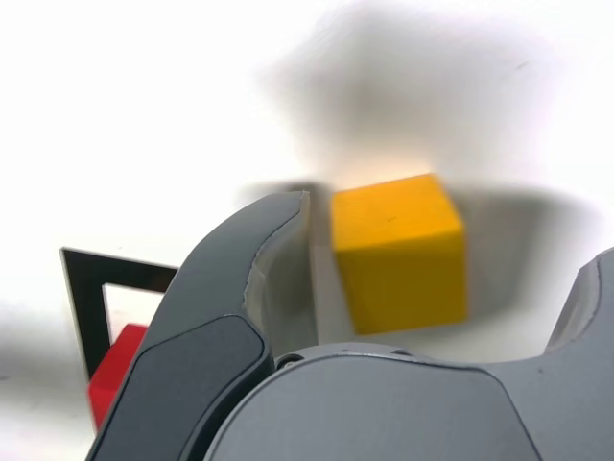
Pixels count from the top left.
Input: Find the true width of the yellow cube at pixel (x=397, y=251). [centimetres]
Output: 3.9 centimetres, roughly.
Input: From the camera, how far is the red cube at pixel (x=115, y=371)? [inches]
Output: I'd say 6.8 inches.
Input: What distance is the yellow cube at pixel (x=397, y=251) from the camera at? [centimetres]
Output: 11.3 centimetres or so.
